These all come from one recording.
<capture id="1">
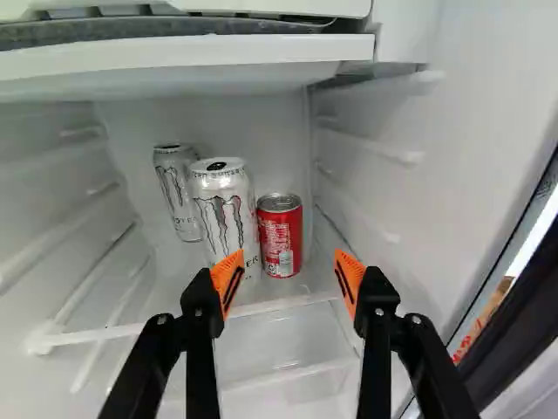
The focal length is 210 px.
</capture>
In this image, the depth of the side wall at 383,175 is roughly 0.227m.
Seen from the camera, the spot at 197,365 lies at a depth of 0.093m.
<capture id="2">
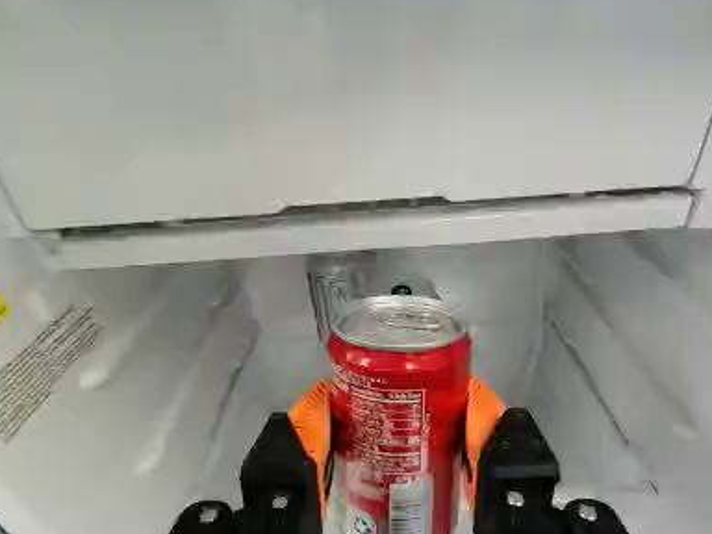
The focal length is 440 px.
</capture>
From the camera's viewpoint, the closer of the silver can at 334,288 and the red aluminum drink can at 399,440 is the red aluminum drink can.
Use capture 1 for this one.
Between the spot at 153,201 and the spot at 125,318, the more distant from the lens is the spot at 153,201.
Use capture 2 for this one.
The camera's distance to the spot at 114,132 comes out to 0.205m.
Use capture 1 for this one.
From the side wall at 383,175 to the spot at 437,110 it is 0.080m.
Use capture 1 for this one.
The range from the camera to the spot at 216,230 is 0.210m.
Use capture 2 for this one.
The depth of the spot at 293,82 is 0.194m.
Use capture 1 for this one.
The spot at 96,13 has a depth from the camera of 0.112m.
